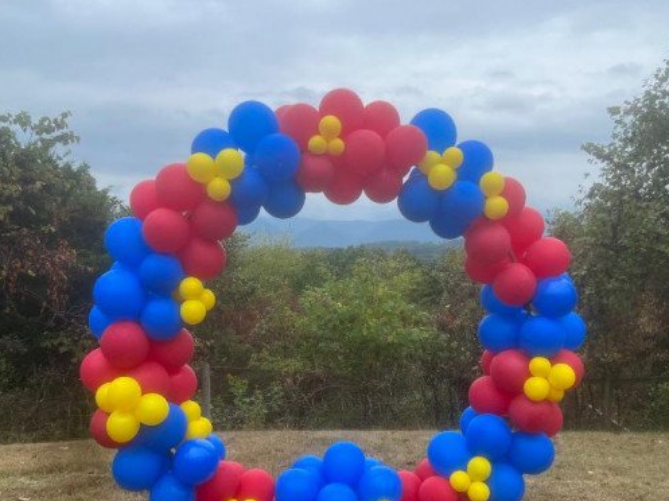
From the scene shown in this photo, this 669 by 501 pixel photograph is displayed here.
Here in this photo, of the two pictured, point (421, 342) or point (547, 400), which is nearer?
point (547, 400)

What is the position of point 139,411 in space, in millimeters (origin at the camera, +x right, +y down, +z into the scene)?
(-1279, 1053, 5109)

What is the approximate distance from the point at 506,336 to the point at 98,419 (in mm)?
2944

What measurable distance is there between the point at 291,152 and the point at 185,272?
110 cm

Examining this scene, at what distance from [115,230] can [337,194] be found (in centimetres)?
156

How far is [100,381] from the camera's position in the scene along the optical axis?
5.24 m

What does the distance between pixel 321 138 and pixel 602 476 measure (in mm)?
4986

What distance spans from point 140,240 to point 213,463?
1617 mm

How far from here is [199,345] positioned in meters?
14.4

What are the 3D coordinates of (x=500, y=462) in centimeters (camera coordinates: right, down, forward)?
(121, 155, 572)

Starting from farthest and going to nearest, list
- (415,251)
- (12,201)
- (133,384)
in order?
(415,251)
(12,201)
(133,384)

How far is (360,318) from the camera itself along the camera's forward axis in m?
13.3

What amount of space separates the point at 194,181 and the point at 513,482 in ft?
10.2

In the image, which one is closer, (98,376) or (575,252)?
(98,376)

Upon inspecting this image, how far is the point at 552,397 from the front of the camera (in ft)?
18.4

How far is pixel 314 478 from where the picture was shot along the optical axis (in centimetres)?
563

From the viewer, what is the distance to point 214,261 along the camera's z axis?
5511 millimetres

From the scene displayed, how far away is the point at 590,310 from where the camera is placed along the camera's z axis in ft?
44.9

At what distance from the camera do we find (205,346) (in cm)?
1469

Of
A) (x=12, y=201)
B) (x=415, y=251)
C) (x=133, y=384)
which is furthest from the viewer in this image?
(x=415, y=251)

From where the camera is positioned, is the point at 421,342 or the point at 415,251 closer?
the point at 421,342

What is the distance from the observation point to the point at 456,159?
5564 millimetres

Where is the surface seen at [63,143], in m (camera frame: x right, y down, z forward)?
(-4.77, -1.88, 13.97)
